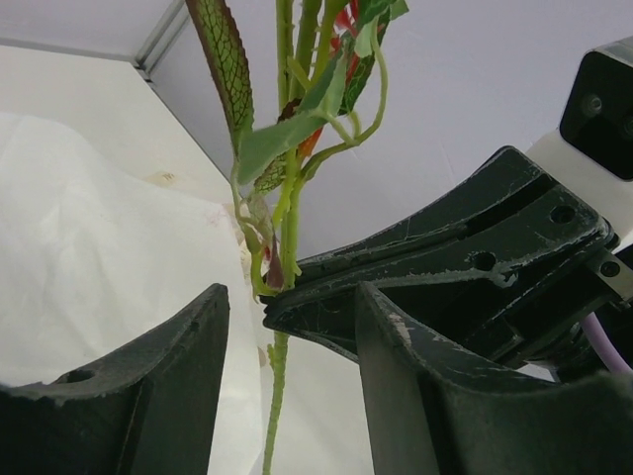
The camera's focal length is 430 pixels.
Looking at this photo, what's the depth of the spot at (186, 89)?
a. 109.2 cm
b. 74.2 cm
b.
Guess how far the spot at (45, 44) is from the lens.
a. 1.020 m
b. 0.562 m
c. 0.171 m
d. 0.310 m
b.
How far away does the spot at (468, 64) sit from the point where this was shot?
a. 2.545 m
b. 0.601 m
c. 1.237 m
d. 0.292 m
b.
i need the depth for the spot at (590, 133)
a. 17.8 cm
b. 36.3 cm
a.
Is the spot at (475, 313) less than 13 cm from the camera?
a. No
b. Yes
a.
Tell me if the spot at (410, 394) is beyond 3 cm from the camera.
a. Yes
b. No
a.
